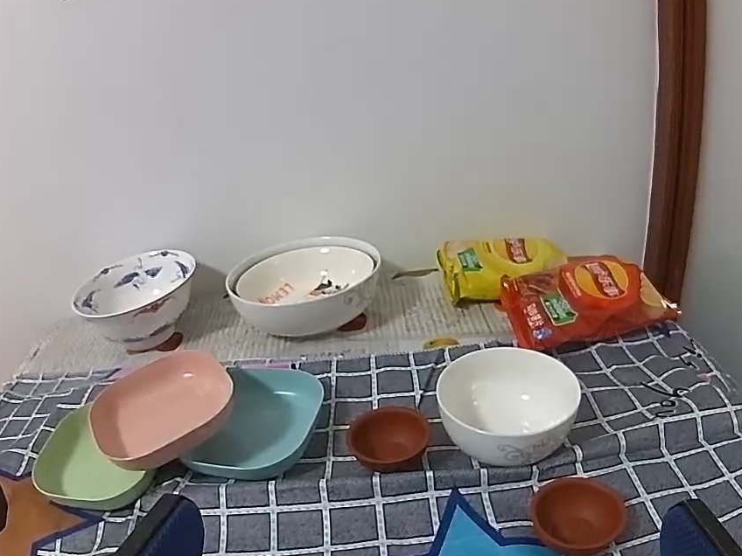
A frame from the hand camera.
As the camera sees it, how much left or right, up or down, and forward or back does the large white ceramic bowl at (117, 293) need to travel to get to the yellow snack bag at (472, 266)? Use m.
right: 0.500, up: 0.024 and back: 0.005

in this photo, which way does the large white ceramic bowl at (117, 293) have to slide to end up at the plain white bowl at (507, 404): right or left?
right

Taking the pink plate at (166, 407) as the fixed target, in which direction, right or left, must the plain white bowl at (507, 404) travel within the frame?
left

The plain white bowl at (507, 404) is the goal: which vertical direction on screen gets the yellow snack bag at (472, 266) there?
down

